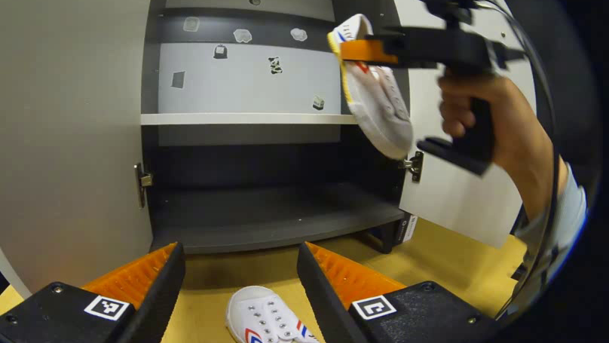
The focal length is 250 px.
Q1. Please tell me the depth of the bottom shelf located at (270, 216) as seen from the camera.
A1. Approximately 40.2 centimetres.

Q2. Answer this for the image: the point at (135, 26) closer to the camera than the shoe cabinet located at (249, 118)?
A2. yep

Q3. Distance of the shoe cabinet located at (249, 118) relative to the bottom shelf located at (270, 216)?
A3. The distance is about 19.9 centimetres.

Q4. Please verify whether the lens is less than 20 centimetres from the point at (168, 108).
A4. nope

